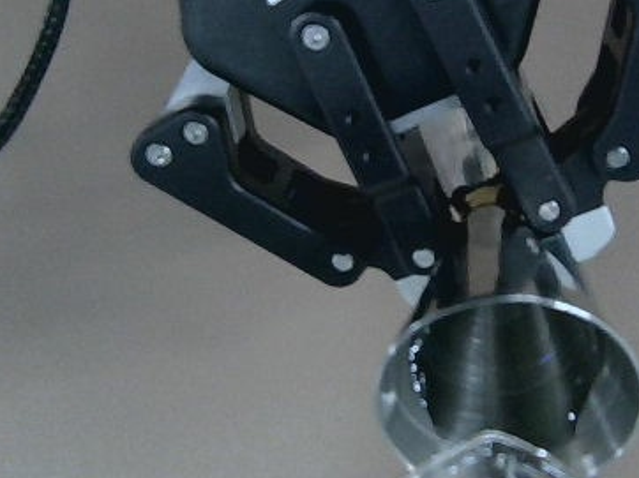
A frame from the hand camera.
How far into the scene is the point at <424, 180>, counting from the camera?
0.184 meters
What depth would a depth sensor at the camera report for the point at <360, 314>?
0.375 meters
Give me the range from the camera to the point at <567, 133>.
0.180 meters
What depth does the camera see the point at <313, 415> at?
0.381 meters
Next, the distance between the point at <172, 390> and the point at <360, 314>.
0.097 meters
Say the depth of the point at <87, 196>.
0.408 meters
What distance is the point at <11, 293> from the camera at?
0.417 meters
